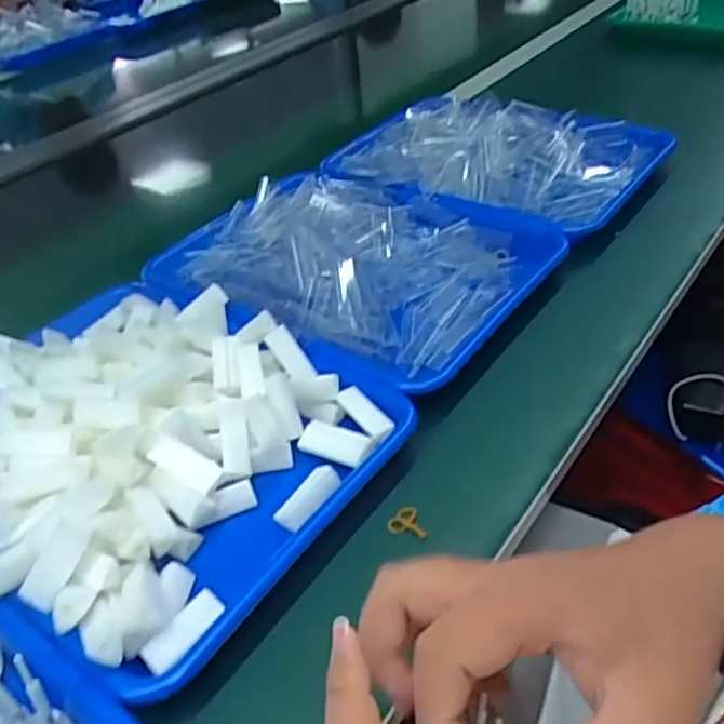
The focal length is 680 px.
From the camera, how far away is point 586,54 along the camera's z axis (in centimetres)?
104.0

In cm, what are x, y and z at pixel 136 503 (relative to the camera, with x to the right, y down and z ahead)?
(-13.5, 8.5, 40.6)

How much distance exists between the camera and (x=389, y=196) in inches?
26.74

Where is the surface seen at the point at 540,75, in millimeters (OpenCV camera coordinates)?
(269, -431, 1017)

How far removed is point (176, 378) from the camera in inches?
18.63

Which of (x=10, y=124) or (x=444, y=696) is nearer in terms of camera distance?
(x=444, y=696)

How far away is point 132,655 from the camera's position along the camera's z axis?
1.140 feet

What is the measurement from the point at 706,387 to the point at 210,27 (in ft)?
4.696

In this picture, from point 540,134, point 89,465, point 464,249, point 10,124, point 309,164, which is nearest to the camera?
point 89,465

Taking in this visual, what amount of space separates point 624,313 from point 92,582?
54.6cm

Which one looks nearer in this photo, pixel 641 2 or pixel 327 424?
pixel 327 424

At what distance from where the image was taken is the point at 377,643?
27.4cm

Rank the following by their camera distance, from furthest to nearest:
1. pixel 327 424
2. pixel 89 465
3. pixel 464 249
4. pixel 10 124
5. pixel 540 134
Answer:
1. pixel 10 124
2. pixel 540 134
3. pixel 464 249
4. pixel 327 424
5. pixel 89 465

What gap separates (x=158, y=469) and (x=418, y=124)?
1.684 feet

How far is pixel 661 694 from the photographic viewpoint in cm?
25.1

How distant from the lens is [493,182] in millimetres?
701

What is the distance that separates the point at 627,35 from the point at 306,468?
0.920m

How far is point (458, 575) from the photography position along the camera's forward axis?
0.279 m

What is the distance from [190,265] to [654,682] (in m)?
0.513

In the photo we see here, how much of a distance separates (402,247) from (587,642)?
1.357 feet

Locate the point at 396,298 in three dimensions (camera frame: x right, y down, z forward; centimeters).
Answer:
(2.8, -5.3, 56.3)

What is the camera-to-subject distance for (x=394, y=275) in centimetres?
58.5

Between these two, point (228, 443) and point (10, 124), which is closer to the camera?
point (228, 443)
